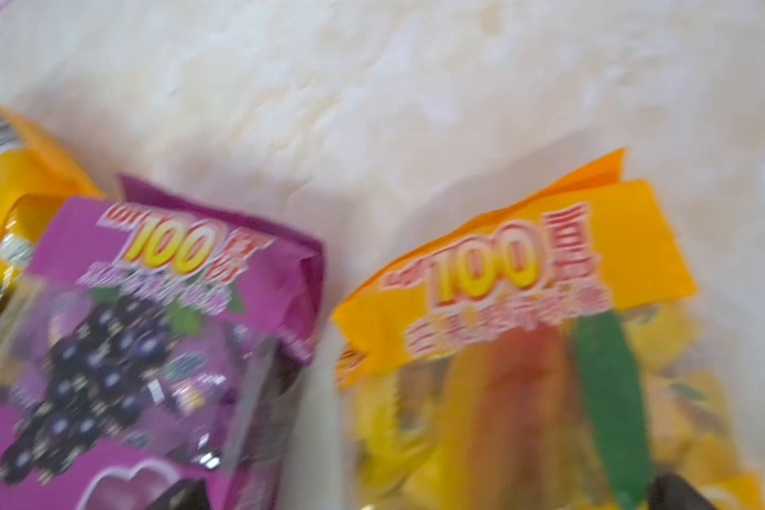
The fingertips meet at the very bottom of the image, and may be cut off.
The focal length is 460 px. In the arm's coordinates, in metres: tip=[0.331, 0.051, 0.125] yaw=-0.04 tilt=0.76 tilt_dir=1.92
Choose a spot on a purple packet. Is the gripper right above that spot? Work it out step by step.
Purple packet: pixel (143, 355)
Where the gripper would land: (472, 457)
Offset right in the image ≈ -0.132 m
Offset up in the image ≈ 0.029 m
Image right, in the arm's axes = (cos(yaw), sin(yaw)) = (cos(-0.04), sin(-0.04)) = (0.999, -0.040)
Image up, in the arm's axes = (-sin(yaw), cos(yaw)) = (0.040, 0.999)
Move = offset right · image right + offset up · image up = -0.132 · (0.999, -0.040) + 0.029 · (0.040, 0.999) = (-0.131, 0.034) m
Target = tip + move = (0.331, 0.051) + (-0.131, 0.034) = (0.200, 0.085) m
Length of the move = √((-0.131)² + 0.034²) = 0.135 m
Lined up (within 0.02 m)? 0.135 ≥ 0.02, so no
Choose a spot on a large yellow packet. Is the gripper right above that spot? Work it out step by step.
Large yellow packet: pixel (531, 387)
Where the gripper would land: (472, 457)
Offset right in the image ≈ 0.018 m
Offset up in the image ≈ 0.019 m
Image right, in the arm's axes = (cos(yaw), sin(yaw)) = (cos(-0.04), sin(-0.04)) = (0.999, -0.040)
Image up, in the arm's axes = (-sin(yaw), cos(yaw)) = (0.040, 0.999)
Move = offset right · image right + offset up · image up = 0.018 · (0.999, -0.040) + 0.019 · (0.040, 0.999) = (0.019, 0.018) m
Target = tip + move = (0.331, 0.051) + (0.019, 0.018) = (0.350, 0.069) m
Length of the move = √(0.019² + 0.018²) = 0.026 m
Lined up (within 0.02 m)? 0.026 ≥ 0.02, so no
